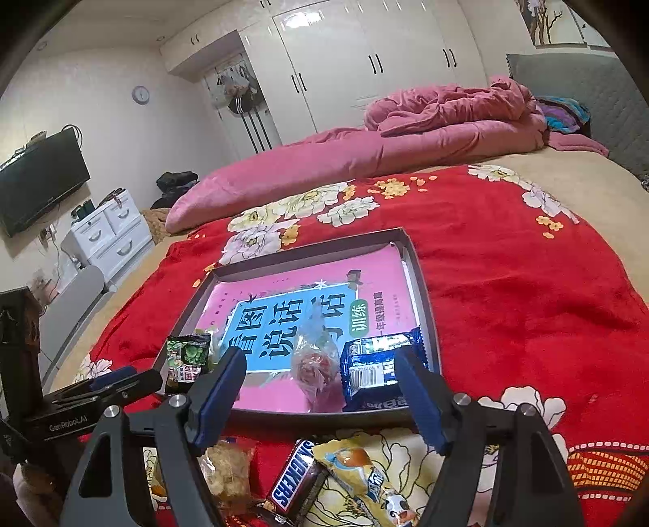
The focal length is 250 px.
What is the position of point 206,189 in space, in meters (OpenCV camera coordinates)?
(-0.382, -0.314, 0.723)

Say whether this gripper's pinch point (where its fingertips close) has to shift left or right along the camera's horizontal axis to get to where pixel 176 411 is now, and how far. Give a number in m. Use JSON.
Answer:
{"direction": "left", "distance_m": 0.049}

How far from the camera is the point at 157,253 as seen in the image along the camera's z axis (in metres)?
0.73

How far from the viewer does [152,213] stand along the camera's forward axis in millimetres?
1501

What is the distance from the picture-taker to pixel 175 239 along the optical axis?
78.0 centimetres

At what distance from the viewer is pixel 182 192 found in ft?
6.09

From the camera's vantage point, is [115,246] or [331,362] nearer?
[331,362]

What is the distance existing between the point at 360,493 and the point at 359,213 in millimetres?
366

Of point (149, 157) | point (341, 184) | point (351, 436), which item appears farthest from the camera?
point (149, 157)

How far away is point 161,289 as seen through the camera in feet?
1.49

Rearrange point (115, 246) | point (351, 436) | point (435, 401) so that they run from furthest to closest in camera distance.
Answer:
point (115, 246) → point (351, 436) → point (435, 401)

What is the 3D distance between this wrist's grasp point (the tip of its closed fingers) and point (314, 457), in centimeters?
8.2

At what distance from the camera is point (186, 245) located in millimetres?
569

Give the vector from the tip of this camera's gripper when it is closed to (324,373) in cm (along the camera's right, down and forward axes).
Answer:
(0.1, 2.7, 3.9)

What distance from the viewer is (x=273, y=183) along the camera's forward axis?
24.77 inches

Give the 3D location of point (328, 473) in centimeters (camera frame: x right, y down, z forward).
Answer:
(0.5, 13.7, 14.2)

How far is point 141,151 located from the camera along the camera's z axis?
1636 millimetres

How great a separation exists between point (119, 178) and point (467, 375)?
7.956 feet

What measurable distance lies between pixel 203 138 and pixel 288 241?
3.06m

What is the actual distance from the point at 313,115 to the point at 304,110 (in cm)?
11.7

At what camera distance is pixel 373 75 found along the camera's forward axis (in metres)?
1.77

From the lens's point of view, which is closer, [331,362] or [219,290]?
[331,362]

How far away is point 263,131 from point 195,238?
9.709 feet

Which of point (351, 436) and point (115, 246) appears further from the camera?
point (115, 246)

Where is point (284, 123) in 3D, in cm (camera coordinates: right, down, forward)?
(-39.7, -170.2, 221.8)

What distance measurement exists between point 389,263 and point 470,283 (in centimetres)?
10.3

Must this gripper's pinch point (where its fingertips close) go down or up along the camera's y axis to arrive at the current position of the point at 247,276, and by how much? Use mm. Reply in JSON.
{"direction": "up", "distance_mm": 48}
